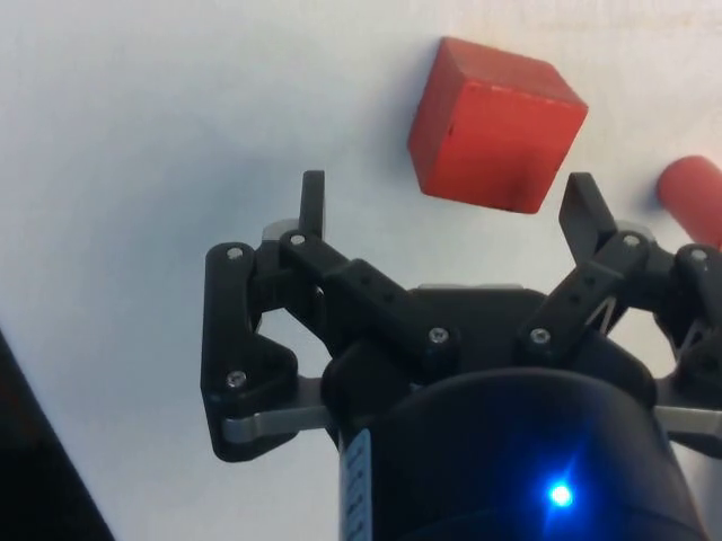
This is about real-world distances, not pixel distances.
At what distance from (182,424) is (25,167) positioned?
0.177m

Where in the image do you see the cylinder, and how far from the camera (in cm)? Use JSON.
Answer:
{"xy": [693, 195], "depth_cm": 31.1}

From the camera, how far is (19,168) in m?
0.308

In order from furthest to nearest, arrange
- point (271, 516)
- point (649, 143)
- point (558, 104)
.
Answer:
point (271, 516) > point (649, 143) > point (558, 104)

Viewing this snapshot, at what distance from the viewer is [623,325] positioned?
0.388 m

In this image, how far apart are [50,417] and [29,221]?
5.27 inches

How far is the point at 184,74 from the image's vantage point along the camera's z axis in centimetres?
28.9

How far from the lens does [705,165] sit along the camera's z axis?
320mm

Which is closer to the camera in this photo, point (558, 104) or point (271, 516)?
point (558, 104)

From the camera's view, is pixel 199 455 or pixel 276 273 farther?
pixel 199 455

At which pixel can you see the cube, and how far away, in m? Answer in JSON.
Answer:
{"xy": [496, 125], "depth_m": 0.257}

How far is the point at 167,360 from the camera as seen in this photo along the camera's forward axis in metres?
0.382

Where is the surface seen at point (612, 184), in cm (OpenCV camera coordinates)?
(12.0, -4.8, 33.4)

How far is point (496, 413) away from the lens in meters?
0.113

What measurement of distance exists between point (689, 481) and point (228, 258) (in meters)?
0.422

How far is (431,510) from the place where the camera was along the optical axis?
0.102m

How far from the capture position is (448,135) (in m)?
0.260

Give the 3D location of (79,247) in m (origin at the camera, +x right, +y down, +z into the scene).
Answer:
(-0.137, -0.017, 0.335)

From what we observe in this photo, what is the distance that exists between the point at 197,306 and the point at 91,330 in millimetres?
59
